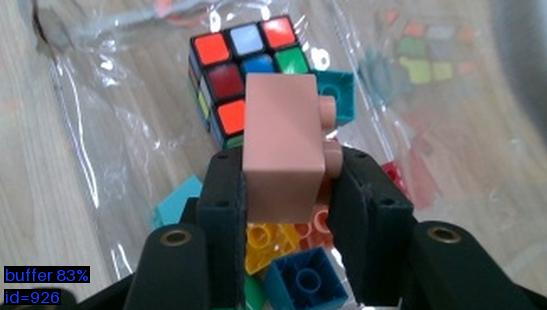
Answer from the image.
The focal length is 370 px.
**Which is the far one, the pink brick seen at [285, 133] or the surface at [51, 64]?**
the surface at [51, 64]

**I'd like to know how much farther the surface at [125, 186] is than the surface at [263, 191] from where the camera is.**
0.126 meters

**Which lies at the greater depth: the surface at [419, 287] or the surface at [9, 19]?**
the surface at [9, 19]

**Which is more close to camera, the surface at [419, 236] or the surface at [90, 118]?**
the surface at [419, 236]

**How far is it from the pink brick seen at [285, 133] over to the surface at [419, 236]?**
0.038 meters

